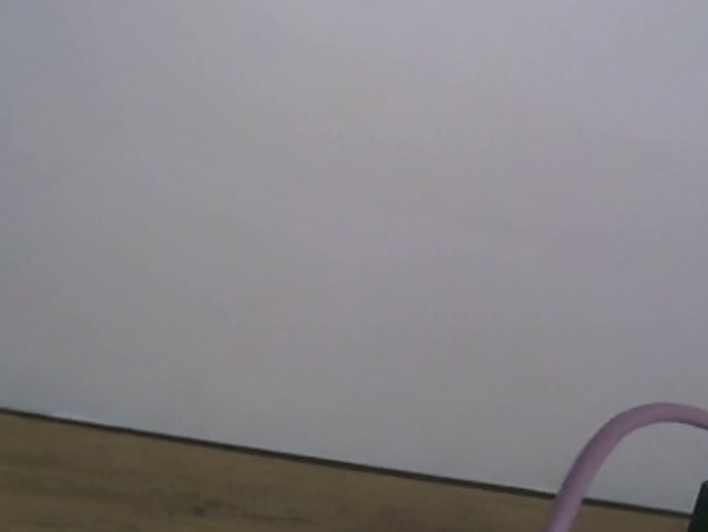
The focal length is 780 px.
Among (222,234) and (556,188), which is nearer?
(222,234)

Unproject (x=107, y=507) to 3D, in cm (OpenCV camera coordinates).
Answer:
(-20.4, 19.9, 63.5)

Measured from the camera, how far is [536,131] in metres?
0.736

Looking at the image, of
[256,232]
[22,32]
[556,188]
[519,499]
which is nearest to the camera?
[22,32]

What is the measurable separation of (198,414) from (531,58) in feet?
1.537

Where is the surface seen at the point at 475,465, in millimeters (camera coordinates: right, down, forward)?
(137, 225, 882)

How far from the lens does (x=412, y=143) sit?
0.713 metres

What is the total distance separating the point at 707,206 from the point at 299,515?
0.517 m

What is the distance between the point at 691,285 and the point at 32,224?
67.3cm

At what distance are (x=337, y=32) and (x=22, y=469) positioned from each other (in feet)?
1.488

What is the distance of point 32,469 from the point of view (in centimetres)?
64.4

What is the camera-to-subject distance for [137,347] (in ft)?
2.405

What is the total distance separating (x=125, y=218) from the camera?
0.681 meters

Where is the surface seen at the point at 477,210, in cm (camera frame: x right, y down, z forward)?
(11.9, -5.4, 75.5)

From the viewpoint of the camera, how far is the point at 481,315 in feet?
2.638

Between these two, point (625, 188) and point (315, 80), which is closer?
point (315, 80)

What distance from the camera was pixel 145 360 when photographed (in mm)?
741

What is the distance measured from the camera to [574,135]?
0.745m

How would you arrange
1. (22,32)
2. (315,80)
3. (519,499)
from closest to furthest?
(22,32) → (315,80) → (519,499)

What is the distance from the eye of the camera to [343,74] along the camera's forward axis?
673mm

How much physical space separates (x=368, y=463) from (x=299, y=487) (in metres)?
0.123

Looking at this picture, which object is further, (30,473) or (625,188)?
(625,188)

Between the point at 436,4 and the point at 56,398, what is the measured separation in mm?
506
